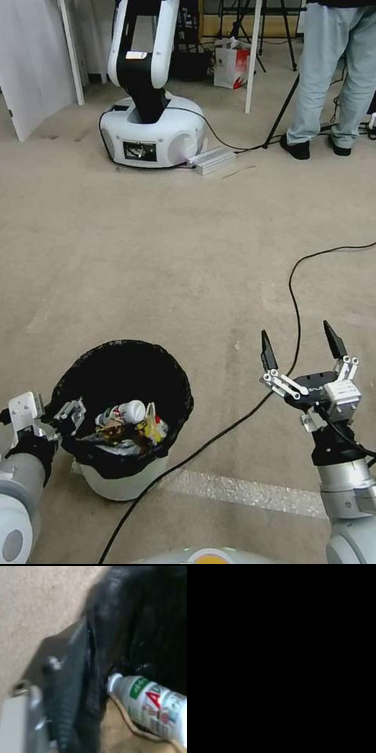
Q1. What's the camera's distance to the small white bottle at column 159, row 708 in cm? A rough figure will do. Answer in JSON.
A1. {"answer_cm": 28}

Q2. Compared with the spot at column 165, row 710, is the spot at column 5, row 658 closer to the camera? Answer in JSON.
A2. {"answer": false}

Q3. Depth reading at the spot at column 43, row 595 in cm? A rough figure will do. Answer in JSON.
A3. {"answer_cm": 44}

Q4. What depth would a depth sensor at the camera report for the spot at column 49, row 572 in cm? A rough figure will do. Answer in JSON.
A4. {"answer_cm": 46}

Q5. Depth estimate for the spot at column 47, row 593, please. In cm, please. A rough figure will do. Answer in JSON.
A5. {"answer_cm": 45}

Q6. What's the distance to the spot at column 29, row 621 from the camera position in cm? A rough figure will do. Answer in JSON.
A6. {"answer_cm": 43}

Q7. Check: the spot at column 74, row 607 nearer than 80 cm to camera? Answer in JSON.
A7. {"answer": true}

